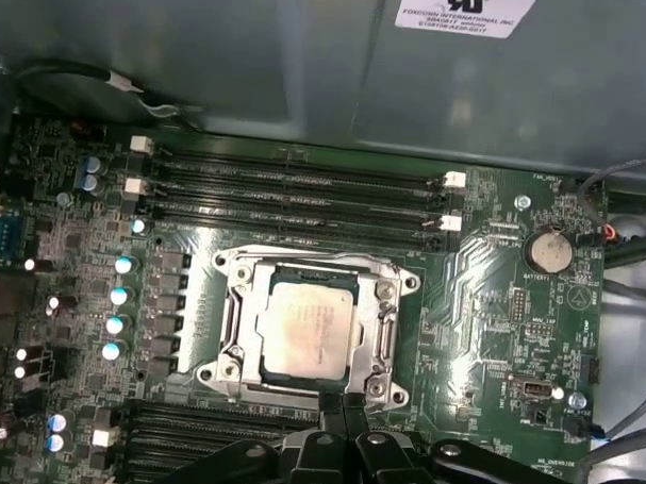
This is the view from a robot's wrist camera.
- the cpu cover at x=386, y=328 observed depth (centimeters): 20.0
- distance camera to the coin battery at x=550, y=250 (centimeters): 20.5
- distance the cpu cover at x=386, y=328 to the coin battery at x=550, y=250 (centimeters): 8.8
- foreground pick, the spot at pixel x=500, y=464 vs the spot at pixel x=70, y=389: spot at pixel x=500, y=464
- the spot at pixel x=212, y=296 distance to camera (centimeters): 20.5
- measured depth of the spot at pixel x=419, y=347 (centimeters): 20.6
